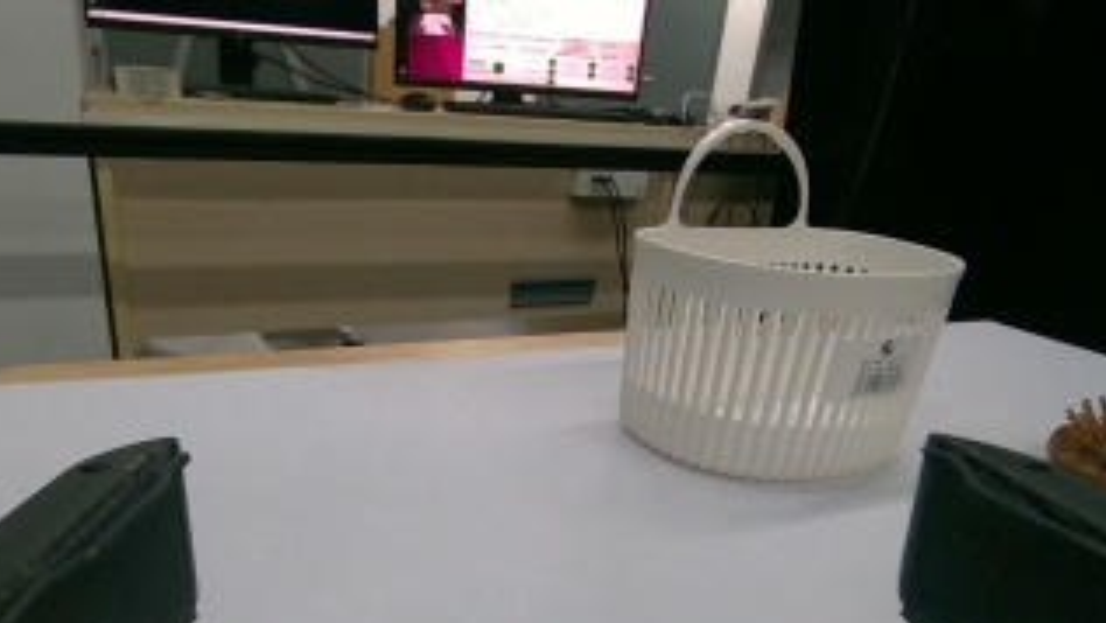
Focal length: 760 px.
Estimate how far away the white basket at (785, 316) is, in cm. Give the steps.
Actual size ≈ 14.0 cm
Edge pixels: (635, 259), (924, 366)
Apparent size = √((924 - 635)² + (366 - 259)²) = 308 px
Depth = focal length · actual size / apparent size = 760 · 14.0 / 308 = 34.5 cm
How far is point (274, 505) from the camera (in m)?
0.311
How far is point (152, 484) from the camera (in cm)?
8.2
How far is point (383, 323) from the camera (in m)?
1.605
